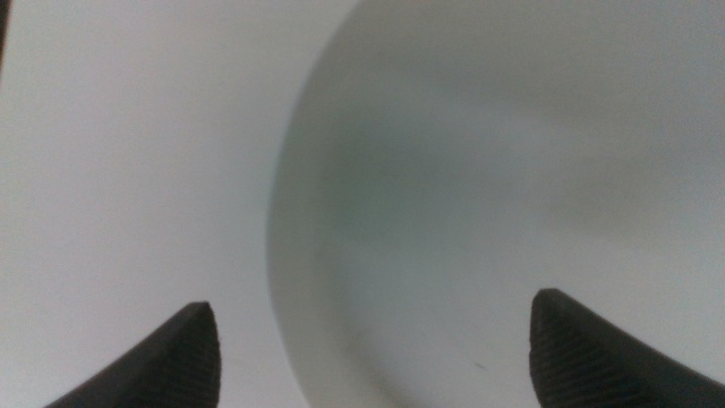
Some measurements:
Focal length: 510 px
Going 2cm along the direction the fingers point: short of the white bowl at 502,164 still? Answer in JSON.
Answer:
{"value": true}
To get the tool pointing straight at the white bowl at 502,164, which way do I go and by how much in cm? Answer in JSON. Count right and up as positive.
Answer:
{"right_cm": 3.6, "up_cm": 2.6}
